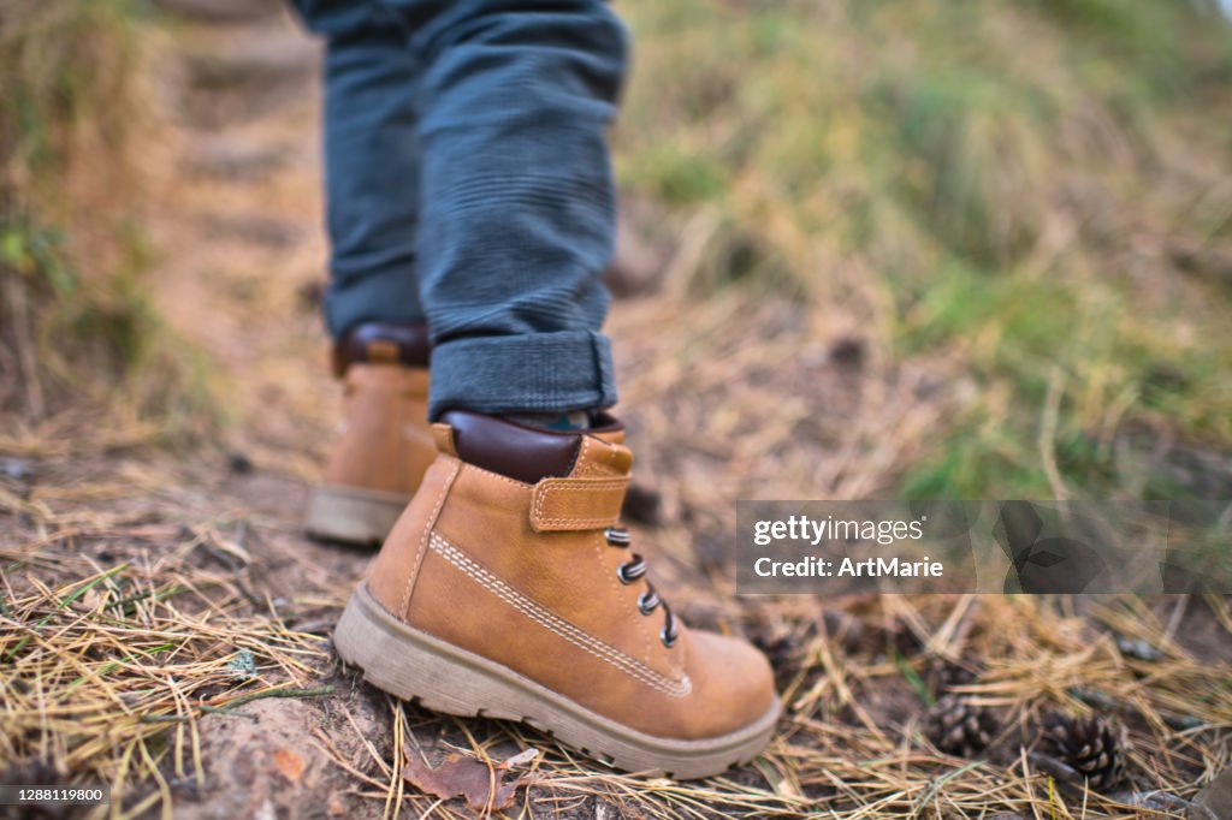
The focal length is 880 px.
The boot's rubber sole at pixel [522, 699] is how far from the rolled pants cuff at pixel [523, 374]? (in cm) Say it as you would aloud.
fourteen centimetres
how long is the rolled pants cuff at pixel [523, 374]
(in cm) Say it as you would aloud.
eight centimetres
What is the longest measurement of the fallen pine cone at pixel [1085, 748]? (in cm) Say it as you would aloud.
four centimetres
What is the length of the tan leather boot at pixel [549, 608] at its widest or tallest, whichever is longer? (in cm) Say it as you would aloud.
nineteen centimetres
